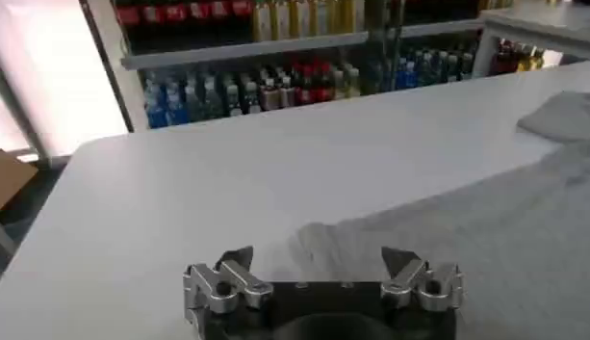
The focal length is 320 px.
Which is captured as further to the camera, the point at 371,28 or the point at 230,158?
the point at 371,28

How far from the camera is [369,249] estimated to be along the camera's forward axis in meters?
0.256

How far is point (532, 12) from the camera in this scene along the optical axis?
1.068 meters

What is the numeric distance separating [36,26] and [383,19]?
5.019ft

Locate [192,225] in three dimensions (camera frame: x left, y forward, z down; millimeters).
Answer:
(94, 290, 51)

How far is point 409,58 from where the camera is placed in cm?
142.8

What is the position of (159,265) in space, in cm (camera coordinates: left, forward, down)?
(10.9, 25.4, 7.7)

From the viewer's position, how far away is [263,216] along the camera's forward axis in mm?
297

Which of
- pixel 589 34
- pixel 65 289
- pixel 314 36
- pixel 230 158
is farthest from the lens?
pixel 314 36

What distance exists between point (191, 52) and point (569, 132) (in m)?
1.033

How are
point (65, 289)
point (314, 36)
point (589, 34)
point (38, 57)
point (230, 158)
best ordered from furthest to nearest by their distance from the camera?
point (38, 57) → point (314, 36) → point (589, 34) → point (230, 158) → point (65, 289)

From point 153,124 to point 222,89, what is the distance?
0.292 metres

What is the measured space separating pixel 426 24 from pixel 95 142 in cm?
127.4

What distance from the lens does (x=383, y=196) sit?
31.3 centimetres

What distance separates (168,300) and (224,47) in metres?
1.018

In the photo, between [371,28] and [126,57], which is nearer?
[126,57]

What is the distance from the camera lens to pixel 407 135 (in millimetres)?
412

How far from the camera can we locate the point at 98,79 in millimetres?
1636

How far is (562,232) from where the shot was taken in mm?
262

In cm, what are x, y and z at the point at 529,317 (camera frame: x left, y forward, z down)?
(-15.1, 19.9, 9.5)

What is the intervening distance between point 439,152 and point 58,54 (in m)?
1.826

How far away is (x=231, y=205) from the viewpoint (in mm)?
311
